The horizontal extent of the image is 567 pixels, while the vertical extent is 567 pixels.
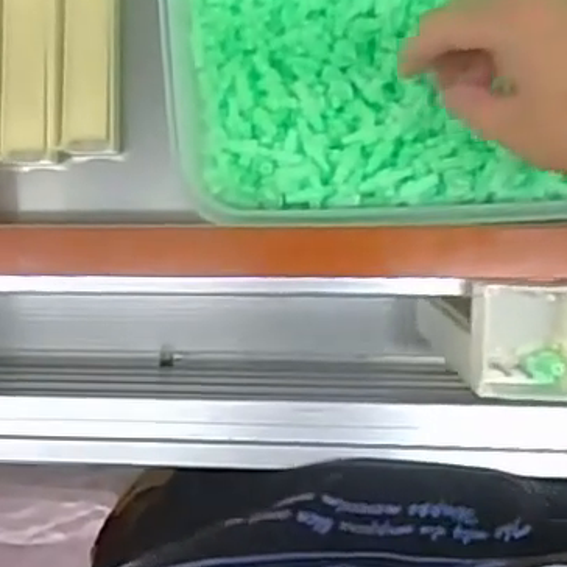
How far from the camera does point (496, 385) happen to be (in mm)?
346

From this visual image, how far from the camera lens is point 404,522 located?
1.062 ft

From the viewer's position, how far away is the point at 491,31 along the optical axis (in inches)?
12.58

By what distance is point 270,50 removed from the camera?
439 mm

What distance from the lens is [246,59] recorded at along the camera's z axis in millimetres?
432

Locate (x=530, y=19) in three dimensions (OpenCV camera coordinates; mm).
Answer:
(85, -92, 314)

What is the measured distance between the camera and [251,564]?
0.29 metres

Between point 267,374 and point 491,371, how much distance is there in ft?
0.60

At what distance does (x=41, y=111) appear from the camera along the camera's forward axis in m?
0.47

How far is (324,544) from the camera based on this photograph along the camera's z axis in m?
0.31

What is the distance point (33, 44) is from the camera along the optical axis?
469mm

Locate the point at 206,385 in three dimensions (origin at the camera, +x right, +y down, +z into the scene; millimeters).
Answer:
(-46, 59, 504)

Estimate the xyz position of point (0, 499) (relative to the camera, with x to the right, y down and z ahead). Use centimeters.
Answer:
(-27.1, 20.6, 81.6)
